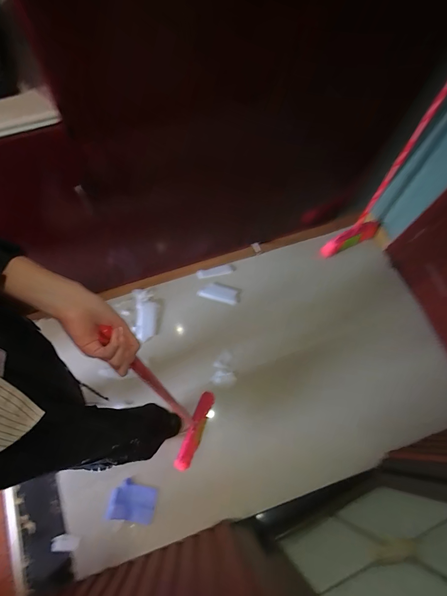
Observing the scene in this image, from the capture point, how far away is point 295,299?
5.080 feet

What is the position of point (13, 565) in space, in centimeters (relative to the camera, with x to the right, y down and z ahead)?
(-81.9, 104.8, 94.5)

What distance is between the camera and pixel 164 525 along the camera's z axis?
3.542 ft

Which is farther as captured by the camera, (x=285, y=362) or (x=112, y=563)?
(x=285, y=362)

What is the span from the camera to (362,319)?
150.8 cm

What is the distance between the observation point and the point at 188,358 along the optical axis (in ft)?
4.715

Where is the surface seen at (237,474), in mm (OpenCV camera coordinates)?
(59, 808, 1261)

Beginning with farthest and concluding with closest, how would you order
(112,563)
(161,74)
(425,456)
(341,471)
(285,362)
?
1. (285,362)
2. (341,471)
3. (425,456)
4. (112,563)
5. (161,74)

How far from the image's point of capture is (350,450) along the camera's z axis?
4.385 ft

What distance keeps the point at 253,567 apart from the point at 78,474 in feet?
2.605

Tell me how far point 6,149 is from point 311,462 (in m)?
1.822

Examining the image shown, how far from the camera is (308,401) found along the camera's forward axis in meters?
1.480

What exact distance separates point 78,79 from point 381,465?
5.698 feet

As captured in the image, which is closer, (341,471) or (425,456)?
(425,456)

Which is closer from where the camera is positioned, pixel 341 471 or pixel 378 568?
pixel 378 568

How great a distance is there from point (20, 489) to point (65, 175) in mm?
1323

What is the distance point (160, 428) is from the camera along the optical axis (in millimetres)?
1133

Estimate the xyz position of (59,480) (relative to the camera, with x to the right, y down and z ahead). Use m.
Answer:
(-0.702, 0.782, 1.099)

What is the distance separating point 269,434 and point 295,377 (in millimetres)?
314

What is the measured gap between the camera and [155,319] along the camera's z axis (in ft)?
4.964

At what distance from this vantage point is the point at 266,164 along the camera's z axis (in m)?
0.943

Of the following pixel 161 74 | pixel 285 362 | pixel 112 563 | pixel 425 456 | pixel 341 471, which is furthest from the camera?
pixel 285 362

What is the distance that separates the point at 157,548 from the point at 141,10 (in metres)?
1.561
